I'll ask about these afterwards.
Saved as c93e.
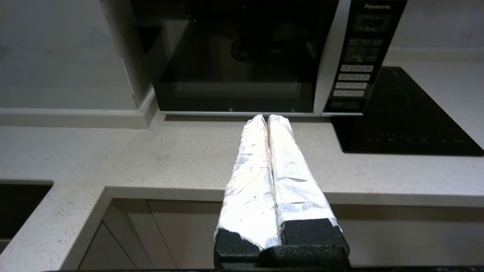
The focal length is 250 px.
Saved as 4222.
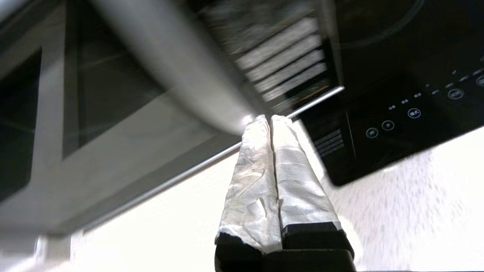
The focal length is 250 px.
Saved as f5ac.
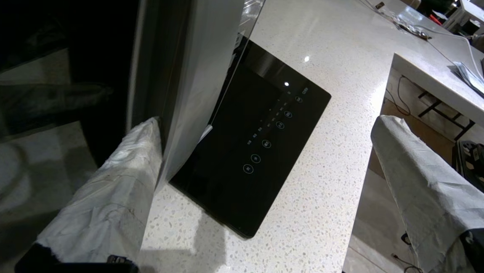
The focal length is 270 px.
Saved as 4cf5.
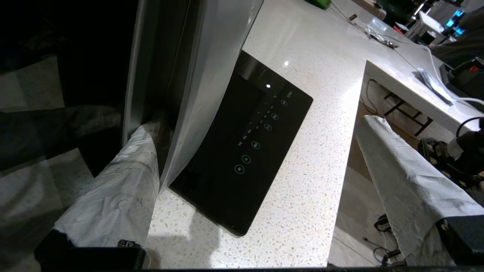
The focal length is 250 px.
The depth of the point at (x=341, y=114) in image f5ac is 46 centimetres.
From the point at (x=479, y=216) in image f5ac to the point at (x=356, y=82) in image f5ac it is 52 centimetres.
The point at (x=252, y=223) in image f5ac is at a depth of 27 centimetres.
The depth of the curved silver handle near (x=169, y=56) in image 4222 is 19 centimetres.
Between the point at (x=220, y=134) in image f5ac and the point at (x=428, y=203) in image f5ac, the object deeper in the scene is the point at (x=220, y=134) in image f5ac.
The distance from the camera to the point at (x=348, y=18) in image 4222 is 40 centimetres.
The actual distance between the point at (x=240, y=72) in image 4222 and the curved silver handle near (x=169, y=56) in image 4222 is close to 7 centimetres.
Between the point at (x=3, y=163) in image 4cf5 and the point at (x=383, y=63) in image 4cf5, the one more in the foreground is the point at (x=3, y=163) in image 4cf5.
